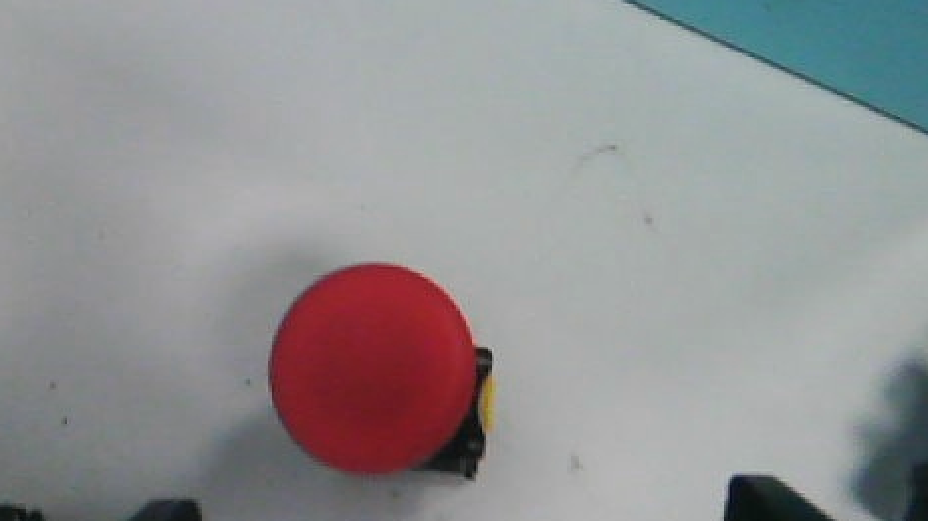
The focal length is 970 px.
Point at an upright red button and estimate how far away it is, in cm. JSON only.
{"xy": [373, 371], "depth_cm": 18.3}
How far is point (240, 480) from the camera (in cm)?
25.0
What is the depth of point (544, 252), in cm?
26.5
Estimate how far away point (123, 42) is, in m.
0.285
